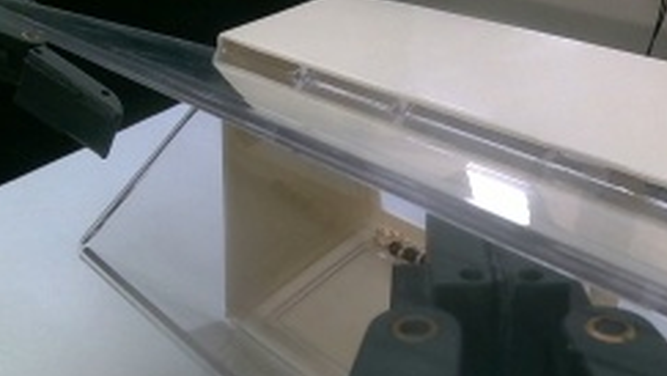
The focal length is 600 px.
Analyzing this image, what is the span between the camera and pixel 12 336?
0.480 meters

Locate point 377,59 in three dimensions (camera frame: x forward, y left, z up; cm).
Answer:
(19.6, -1.5, 4.2)

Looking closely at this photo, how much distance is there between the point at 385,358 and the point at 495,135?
10.0cm

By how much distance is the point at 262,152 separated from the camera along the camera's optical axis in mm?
259

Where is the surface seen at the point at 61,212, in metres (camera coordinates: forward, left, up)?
(0.611, 0.255, -0.024)

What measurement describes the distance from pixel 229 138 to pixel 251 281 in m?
0.072

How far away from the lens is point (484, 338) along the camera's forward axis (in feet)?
0.260

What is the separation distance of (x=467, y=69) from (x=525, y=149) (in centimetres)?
4.7

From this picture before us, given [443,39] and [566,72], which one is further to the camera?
[443,39]

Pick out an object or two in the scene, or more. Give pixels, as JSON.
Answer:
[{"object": "raised lid", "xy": [295, 141]}]

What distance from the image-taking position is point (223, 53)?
0.229 meters

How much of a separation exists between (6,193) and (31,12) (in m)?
0.469

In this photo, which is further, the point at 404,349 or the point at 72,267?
the point at 72,267

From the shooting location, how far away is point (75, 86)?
0.751 ft

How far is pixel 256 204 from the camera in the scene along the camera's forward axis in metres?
0.268

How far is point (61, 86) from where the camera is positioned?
0.758 ft

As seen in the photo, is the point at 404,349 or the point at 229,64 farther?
the point at 229,64

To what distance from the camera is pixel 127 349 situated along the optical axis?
45.3 centimetres
